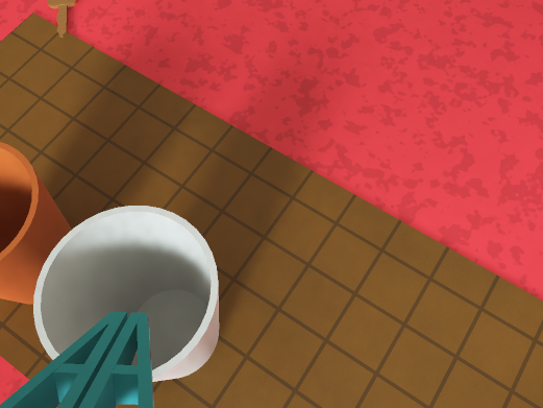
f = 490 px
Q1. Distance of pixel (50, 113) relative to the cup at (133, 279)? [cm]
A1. about 16.1 cm

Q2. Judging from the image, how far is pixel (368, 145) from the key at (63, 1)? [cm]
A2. about 26.8 cm

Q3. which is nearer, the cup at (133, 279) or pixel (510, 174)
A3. the cup at (133, 279)

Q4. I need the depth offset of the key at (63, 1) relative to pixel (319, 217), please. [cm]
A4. about 8.3 cm

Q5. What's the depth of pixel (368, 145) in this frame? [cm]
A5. about 33.7 cm

